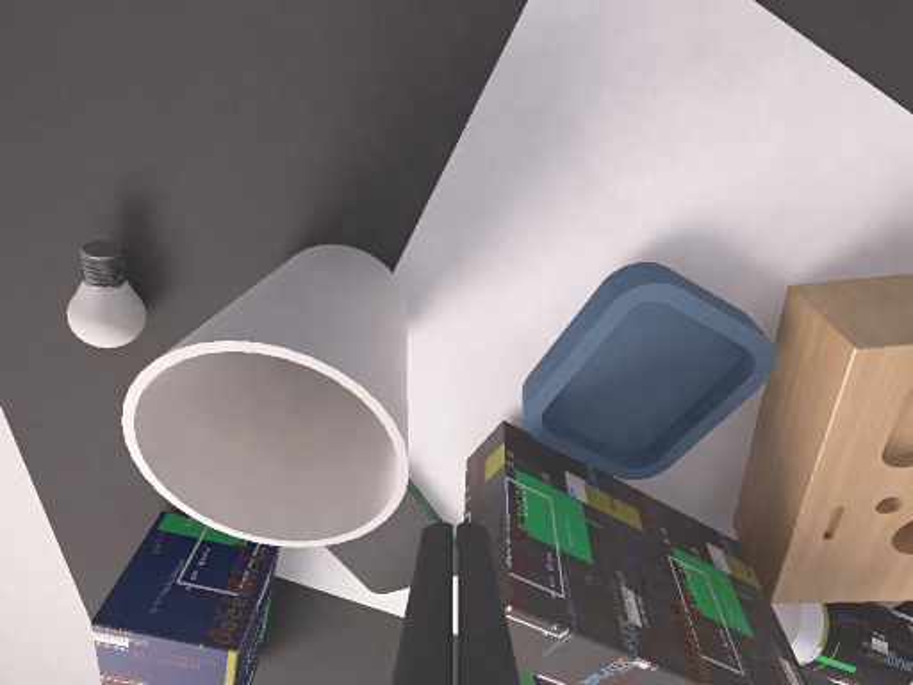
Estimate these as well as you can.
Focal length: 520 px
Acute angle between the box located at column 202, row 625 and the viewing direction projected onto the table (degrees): 12
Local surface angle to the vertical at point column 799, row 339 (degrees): 0
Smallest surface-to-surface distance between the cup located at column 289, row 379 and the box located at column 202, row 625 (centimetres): 13.0
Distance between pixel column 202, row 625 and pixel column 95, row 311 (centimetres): 16.5
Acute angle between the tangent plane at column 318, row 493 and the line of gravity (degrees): 8
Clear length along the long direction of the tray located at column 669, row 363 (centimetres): 7.6
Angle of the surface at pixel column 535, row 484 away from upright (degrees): 0
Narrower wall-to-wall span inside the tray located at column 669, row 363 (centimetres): 6.1
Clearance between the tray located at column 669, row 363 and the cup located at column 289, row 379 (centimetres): 5.7
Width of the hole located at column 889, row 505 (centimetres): 1.0
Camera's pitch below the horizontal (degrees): 57
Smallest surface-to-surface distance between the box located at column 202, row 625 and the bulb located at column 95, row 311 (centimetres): 12.9
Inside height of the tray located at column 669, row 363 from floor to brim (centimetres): 1.1
